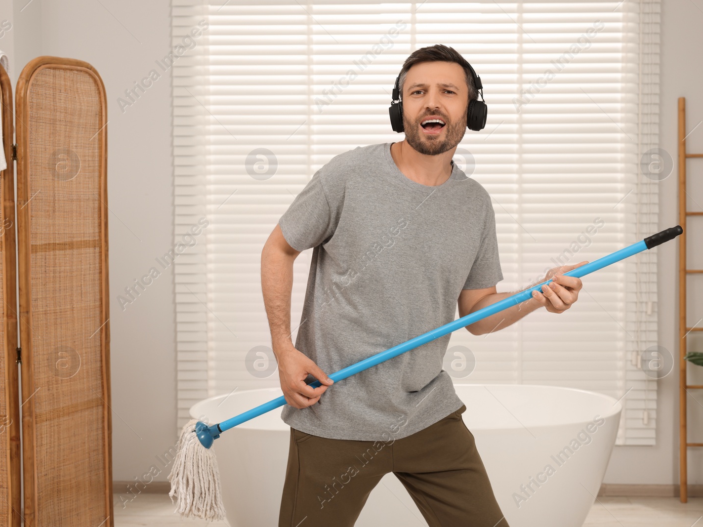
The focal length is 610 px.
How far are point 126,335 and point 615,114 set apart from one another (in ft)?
8.61

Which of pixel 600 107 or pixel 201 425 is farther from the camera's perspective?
pixel 600 107

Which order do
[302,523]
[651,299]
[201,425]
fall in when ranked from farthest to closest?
[651,299] → [201,425] → [302,523]

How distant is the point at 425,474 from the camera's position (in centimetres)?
139

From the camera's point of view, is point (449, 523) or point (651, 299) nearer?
point (449, 523)

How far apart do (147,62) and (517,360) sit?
232 cm

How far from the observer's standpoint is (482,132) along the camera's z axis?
300cm

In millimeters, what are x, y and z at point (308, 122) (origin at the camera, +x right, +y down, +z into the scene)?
(-213, -693, 2994)

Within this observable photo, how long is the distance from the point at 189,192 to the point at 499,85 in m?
1.60

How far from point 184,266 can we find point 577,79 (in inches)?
83.5

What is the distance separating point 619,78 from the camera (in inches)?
115

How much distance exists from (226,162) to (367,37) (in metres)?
0.92

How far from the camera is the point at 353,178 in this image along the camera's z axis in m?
1.37

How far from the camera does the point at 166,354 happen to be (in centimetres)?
304

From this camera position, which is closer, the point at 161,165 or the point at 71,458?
the point at 71,458

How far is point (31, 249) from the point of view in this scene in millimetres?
1701

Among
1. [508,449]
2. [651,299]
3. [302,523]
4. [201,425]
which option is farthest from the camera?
[651,299]

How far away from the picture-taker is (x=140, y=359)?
3040 millimetres

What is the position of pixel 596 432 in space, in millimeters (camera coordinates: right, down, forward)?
(933, 645, 2308)

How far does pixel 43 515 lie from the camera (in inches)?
69.9

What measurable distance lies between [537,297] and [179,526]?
6.72ft

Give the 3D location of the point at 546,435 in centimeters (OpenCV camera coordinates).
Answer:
(73, 64, 227)

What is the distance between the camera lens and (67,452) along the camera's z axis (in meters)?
1.83
